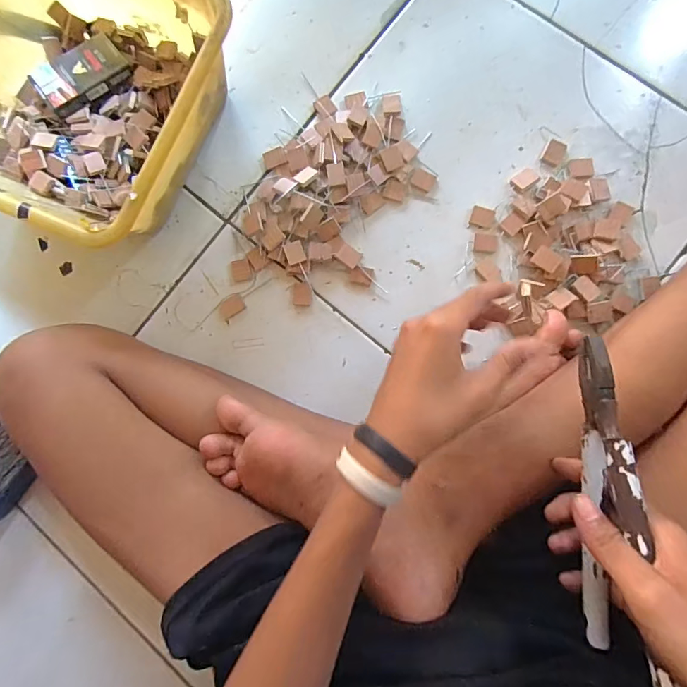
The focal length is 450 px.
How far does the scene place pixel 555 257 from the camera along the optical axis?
45.8 centimetres

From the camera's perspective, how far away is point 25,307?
498mm

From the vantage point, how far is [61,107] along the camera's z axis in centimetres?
43.4

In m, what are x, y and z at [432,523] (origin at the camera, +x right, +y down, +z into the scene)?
(0.066, 0.133, 0.367)

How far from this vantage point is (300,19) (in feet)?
1.579

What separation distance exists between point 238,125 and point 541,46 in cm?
35.0

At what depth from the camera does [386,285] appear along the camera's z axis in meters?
0.483

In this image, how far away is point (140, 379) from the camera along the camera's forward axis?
409 millimetres

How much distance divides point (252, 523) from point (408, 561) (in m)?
0.143

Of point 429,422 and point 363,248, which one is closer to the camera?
point 429,422

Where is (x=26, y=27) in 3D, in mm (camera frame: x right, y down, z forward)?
(-343, -341, 426)

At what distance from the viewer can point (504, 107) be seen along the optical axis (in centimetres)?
47.3

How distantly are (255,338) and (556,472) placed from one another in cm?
30.8

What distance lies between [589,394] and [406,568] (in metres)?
0.183

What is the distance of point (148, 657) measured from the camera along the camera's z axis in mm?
502

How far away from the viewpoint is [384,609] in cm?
34.3

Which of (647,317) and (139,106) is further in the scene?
(139,106)

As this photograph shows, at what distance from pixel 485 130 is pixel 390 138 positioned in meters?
0.105

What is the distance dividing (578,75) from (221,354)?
0.495 m

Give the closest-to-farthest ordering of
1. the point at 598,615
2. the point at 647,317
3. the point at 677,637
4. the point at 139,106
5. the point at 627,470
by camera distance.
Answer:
the point at 677,637, the point at 627,470, the point at 598,615, the point at 647,317, the point at 139,106

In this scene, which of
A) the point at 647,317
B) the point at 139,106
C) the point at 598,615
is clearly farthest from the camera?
the point at 139,106

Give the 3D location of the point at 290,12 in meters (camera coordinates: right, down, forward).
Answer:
(-0.062, -0.392, 0.482)

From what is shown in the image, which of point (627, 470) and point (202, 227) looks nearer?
point (627, 470)
